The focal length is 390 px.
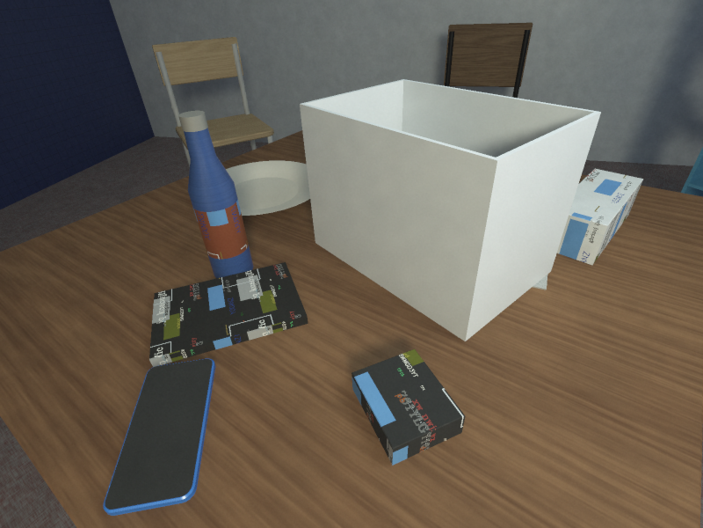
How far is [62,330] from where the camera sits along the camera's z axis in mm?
509

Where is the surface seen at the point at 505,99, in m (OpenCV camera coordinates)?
(0.199, -0.213, 0.504)

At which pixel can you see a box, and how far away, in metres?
(597, 214), 0.554 metres

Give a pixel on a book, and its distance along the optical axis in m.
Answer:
(223, 312), 0.502 m

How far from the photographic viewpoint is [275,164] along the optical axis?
0.91 m

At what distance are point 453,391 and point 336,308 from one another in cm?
18.5

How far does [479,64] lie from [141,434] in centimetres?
236.8

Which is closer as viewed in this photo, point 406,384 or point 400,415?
point 400,415

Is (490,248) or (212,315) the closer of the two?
(490,248)

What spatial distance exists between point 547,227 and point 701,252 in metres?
0.31

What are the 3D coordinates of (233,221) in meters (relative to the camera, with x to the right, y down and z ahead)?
(-0.161, -0.058, 0.534)

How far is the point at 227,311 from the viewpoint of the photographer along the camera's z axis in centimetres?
50.5

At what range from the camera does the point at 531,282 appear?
524 mm

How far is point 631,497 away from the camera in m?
0.32

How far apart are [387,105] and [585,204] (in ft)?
1.10

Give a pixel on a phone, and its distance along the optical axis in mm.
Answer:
[163,439], 369 mm

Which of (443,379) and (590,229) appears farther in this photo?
(590,229)

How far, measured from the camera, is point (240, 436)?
1.235 feet

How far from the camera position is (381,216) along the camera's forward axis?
1.593 feet

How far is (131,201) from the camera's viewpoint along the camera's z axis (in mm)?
816
